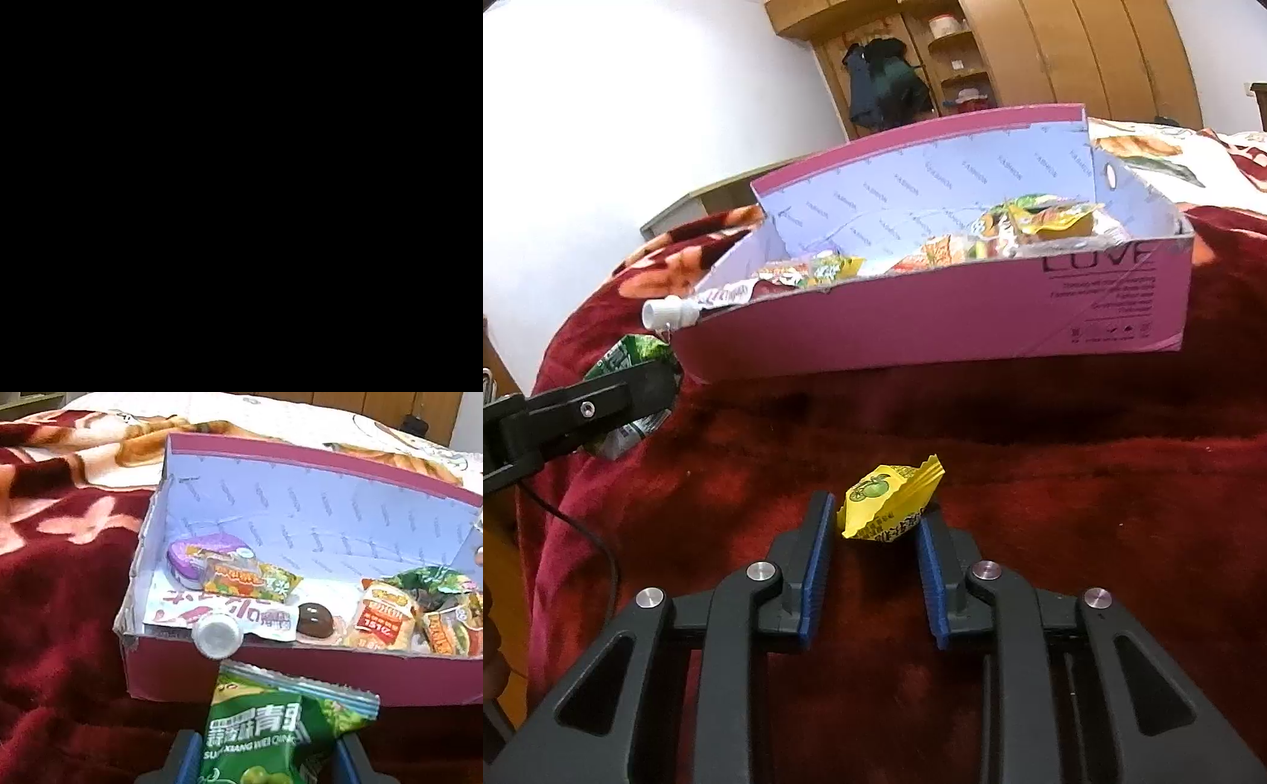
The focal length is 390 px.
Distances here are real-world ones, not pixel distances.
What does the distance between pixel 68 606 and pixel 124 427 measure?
0.430 m

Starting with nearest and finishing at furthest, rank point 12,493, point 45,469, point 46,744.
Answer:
point 46,744 < point 12,493 < point 45,469

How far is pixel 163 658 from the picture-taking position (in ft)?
0.536

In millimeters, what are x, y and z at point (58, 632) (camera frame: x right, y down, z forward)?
(-108, 23, 208)

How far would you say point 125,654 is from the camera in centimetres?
16.3

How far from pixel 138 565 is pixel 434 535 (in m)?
0.260

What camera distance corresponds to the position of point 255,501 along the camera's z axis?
29.8 centimetres

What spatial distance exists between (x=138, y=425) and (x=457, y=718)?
59.8 centimetres

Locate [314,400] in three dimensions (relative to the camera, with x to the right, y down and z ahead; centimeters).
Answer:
(51.3, -140.4, 258.1)

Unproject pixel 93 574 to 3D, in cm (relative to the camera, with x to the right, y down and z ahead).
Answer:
(-9.9, -1.1, 24.6)

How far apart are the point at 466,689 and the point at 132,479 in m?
0.426

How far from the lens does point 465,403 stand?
2.427 meters

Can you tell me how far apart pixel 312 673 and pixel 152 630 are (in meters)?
0.075

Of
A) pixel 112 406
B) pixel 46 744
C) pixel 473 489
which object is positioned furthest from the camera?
pixel 112 406

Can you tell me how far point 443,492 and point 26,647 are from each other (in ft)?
1.077

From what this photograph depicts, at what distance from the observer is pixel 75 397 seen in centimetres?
267.1

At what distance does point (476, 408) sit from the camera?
2296 mm

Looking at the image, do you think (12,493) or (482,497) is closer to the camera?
(482,497)

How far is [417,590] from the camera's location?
0.267 meters

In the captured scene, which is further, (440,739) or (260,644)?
(440,739)

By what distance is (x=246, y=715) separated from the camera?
0.110 meters

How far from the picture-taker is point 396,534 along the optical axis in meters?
0.319
